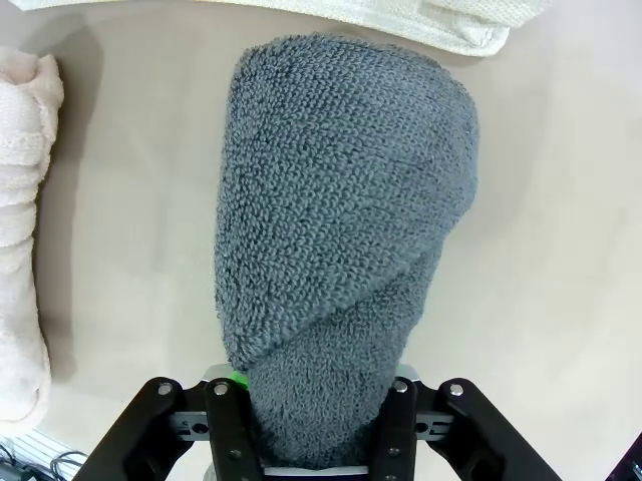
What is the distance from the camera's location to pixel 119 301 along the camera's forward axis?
0.563 ft

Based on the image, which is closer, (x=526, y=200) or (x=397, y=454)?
(x=397, y=454)

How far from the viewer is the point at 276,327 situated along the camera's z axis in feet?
0.294

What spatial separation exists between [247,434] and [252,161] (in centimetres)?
6.8

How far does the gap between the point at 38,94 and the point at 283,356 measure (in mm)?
152

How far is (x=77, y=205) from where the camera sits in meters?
0.157

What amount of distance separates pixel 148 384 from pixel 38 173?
118mm

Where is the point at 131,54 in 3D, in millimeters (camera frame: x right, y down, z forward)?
(-88, -90, 136)

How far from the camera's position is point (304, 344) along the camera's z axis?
90mm

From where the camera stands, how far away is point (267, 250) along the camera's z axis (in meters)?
0.087

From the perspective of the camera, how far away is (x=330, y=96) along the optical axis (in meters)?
0.079

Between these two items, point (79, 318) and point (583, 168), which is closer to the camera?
point (583, 168)

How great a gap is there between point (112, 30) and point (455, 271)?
20.3 cm

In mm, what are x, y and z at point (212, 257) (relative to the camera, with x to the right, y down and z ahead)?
(-51, 4, 163)

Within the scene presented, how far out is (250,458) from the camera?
7.4 cm

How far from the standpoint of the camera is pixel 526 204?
0.155 m

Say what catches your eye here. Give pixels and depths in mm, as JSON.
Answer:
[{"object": "dark grey towel", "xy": [341, 200], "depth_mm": 83}]

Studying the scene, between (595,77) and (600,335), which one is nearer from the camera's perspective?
(595,77)
